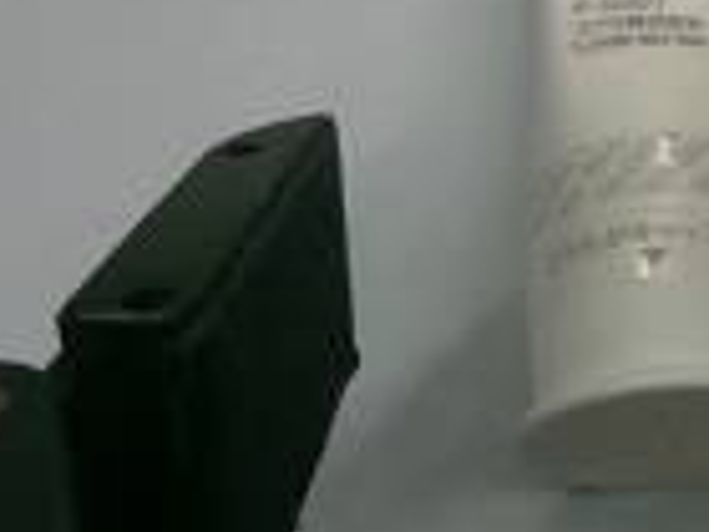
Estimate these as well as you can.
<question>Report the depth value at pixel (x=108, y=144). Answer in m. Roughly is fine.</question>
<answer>0.14 m</answer>
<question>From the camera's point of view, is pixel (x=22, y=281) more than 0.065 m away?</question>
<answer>Yes</answer>
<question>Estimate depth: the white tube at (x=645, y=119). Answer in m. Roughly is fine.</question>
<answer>0.10 m</answer>
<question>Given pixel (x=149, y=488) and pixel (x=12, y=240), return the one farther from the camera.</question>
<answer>Pixel (x=12, y=240)</answer>
